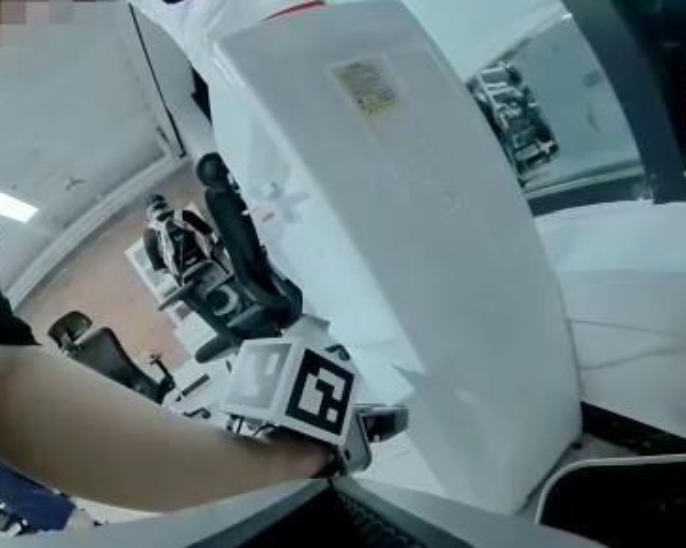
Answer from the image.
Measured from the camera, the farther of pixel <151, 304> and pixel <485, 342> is pixel <151, 304>.
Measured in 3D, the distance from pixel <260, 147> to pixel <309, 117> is 7.8 centimeters.
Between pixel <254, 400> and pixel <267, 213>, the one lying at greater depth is pixel <267, 213>.
